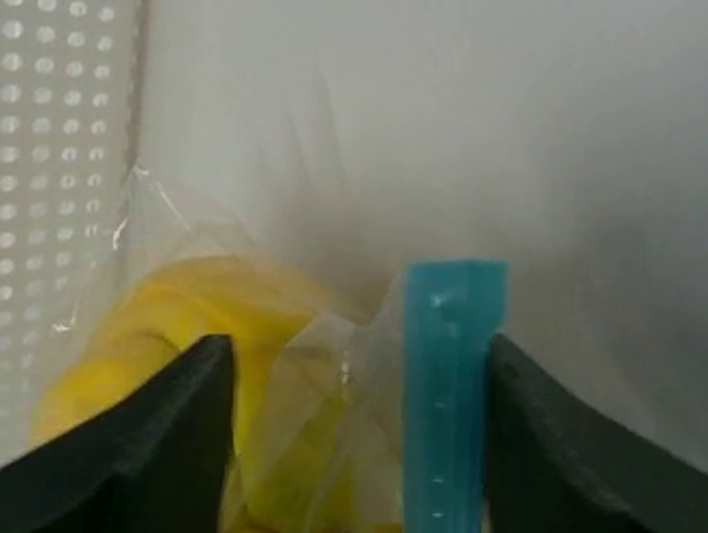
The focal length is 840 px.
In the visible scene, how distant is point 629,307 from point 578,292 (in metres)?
0.01

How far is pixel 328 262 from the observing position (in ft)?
0.74

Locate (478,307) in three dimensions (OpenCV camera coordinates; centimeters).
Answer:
(1.9, 0.6, 13.1)

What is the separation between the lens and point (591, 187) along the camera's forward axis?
14.9 centimetres

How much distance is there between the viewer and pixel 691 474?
8.7 cm

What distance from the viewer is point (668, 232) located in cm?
13.7

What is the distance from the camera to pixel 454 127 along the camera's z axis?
7.07 inches

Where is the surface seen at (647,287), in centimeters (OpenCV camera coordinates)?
(4.9, 0.4, 14.1)

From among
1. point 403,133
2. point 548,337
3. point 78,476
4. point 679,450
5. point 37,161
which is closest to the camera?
point 78,476

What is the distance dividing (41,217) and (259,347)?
201 millimetres

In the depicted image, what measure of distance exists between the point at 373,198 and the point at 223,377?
0.271 feet

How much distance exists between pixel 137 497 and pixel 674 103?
0.331 feet

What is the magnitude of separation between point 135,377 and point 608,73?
0.367 feet

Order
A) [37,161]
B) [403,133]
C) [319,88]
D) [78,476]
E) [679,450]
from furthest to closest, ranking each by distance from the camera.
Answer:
[37,161], [319,88], [403,133], [679,450], [78,476]

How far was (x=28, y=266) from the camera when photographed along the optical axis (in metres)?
0.33

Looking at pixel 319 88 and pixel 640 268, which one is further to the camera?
pixel 319 88

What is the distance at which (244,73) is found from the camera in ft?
0.86

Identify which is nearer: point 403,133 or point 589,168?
point 589,168

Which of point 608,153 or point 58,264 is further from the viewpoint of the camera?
point 58,264

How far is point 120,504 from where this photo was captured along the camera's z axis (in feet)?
0.27

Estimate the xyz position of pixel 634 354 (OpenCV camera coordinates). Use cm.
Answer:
(4.8, 1.5, 14.4)

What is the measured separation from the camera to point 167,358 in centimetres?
17.4

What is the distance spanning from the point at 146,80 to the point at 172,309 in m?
0.18
